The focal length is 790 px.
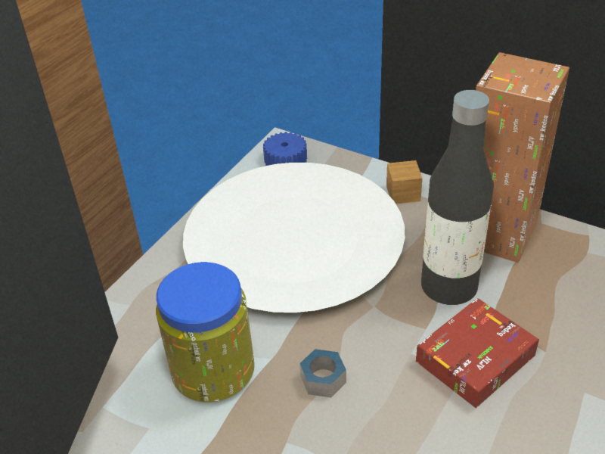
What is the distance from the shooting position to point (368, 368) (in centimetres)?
75.8

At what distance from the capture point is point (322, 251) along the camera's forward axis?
2.875ft

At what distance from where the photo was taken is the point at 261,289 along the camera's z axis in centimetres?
82.8

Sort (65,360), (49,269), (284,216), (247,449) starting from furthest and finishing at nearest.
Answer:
(284,216)
(247,449)
(65,360)
(49,269)

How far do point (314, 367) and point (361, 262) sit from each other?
0.490ft

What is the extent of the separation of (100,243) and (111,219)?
0.046m

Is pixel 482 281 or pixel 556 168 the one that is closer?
pixel 482 281

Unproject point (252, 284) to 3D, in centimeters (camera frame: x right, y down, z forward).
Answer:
(-5.3, 6.1, 83.5)

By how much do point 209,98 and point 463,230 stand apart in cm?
222.9

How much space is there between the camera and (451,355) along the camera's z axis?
0.734 meters

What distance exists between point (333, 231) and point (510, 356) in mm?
258

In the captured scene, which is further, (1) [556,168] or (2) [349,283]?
(1) [556,168]

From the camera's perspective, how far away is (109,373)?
0.767m

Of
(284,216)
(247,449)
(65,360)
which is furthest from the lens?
(284,216)

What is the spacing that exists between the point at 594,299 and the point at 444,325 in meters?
0.173

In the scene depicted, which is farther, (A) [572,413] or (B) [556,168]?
(B) [556,168]

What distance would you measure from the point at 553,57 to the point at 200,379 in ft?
2.546

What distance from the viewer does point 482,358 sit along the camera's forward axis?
72.9 centimetres

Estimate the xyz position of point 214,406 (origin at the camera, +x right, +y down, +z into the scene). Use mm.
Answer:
(-82, 167, 733)

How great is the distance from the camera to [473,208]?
72.8 cm

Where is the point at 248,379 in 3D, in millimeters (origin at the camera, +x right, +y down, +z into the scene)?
(-51, 144, 742)

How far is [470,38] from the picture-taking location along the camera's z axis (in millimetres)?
1239

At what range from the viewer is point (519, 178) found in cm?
78.6
